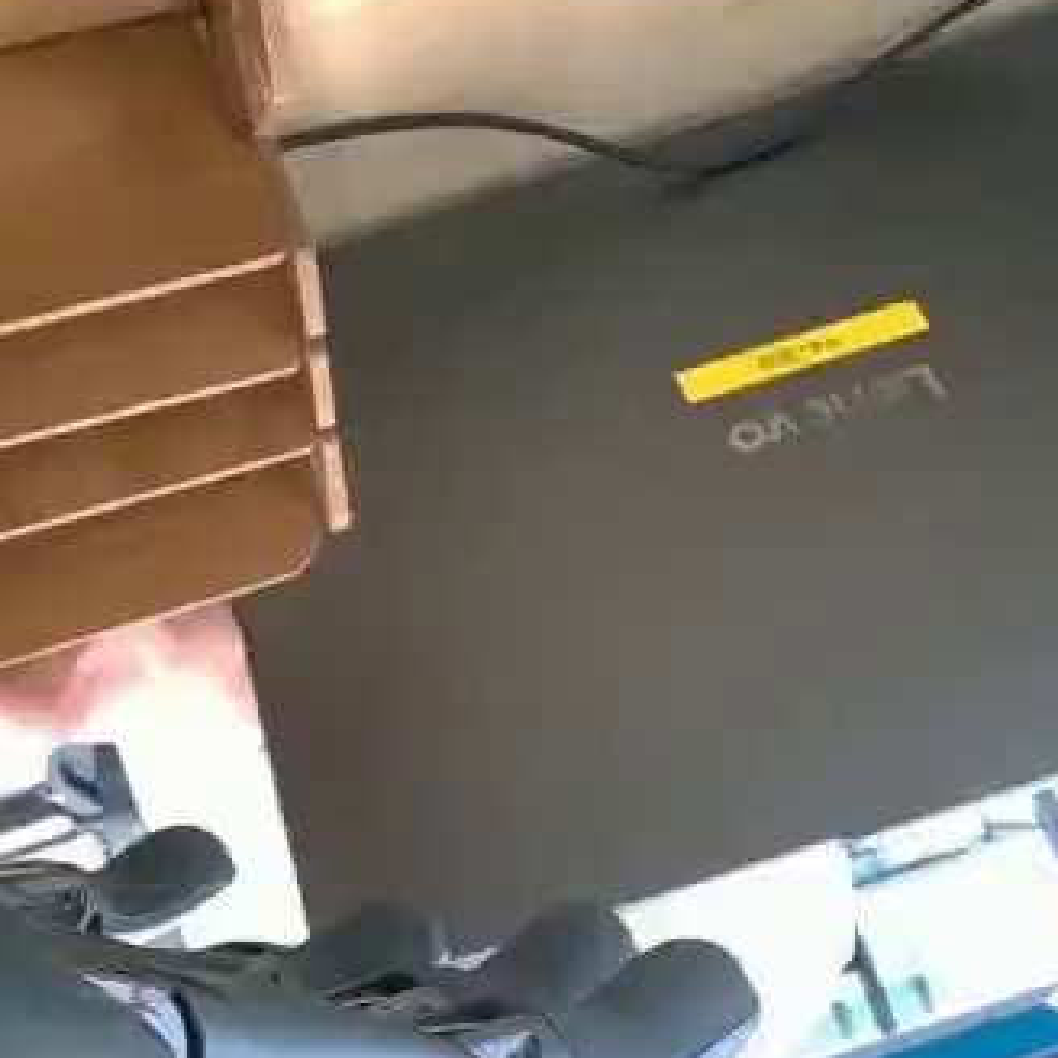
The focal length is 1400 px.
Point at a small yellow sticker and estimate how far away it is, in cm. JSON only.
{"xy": [856, 333], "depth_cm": 42.8}
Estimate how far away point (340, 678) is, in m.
0.397
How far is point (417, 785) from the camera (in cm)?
37.6
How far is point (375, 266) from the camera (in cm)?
47.9
